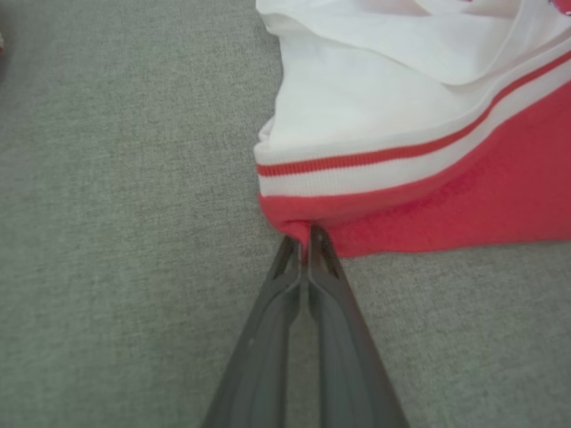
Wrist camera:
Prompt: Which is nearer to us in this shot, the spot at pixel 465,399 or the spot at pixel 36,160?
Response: The spot at pixel 465,399 is the nearer one.

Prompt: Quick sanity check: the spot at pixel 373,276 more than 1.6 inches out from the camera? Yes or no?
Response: yes

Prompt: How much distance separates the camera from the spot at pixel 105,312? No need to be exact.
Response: About 4 inches from the camera.

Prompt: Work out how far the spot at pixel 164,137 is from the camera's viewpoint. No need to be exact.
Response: Estimated at 5 inches.

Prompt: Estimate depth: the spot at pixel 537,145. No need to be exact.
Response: Maybe 4 inches.

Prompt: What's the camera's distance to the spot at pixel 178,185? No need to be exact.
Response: Roughly 4 inches from the viewpoint.

